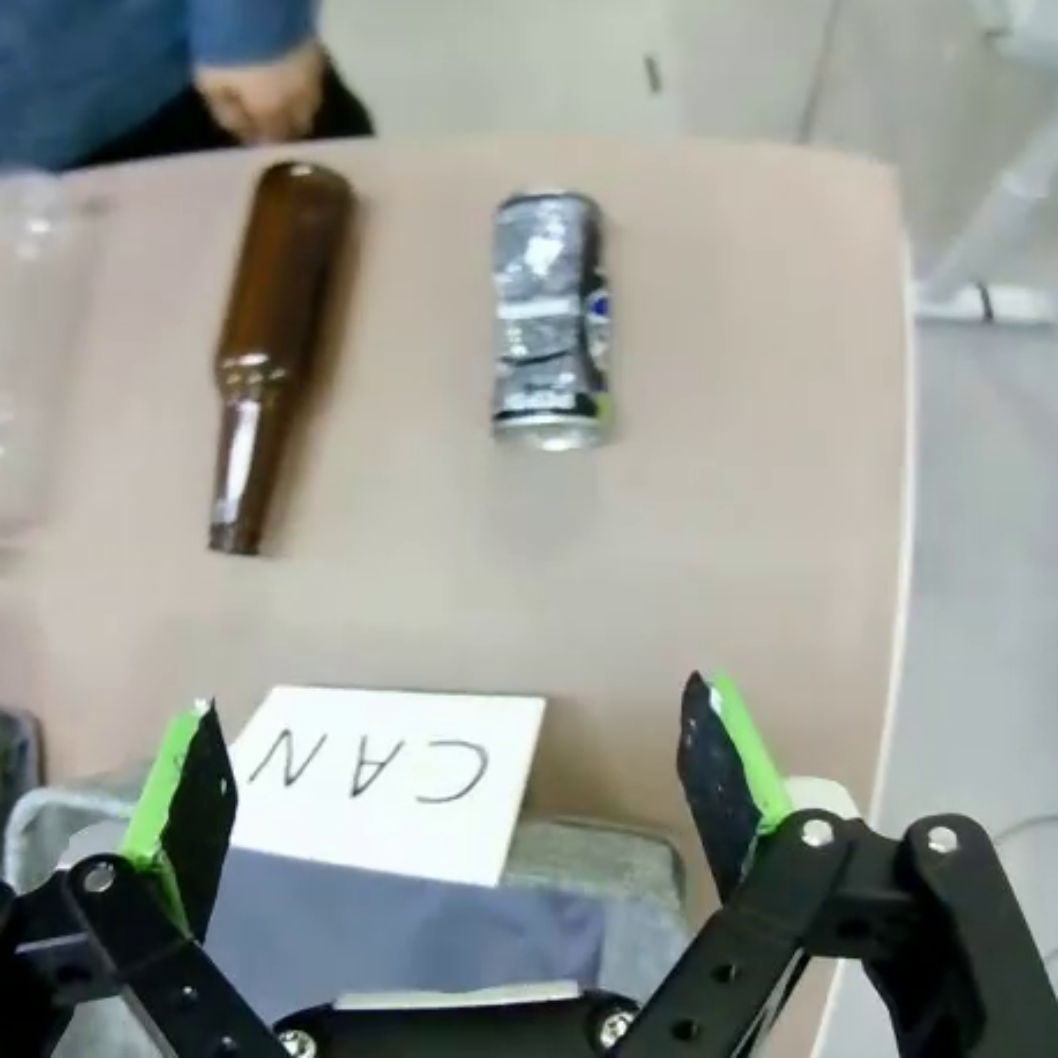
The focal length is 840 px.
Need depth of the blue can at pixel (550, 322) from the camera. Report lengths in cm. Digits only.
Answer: 34.8
